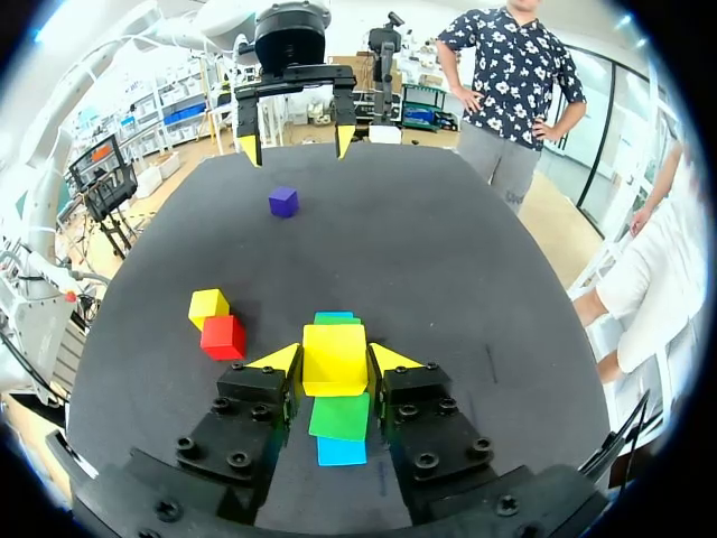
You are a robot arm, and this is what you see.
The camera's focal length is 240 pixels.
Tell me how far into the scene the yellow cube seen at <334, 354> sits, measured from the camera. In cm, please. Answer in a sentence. The yellow cube seen at <334, 354> appears at a camera distance of 9.7 cm.
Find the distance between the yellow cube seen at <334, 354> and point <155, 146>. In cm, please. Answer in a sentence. In the real scene, the yellow cube seen at <334, 354> and point <155, 146> are separated by 510.3 cm, point to point.
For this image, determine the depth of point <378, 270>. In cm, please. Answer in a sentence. Point <378, 270> sits 25.6 cm from the camera.
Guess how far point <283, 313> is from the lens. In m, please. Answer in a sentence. Seen from the camera, point <283, 313> lies at a depth of 0.220 m.
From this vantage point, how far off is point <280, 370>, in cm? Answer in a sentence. The depth of point <280, 370> is 7.7 cm.
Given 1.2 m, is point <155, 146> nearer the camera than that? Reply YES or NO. NO
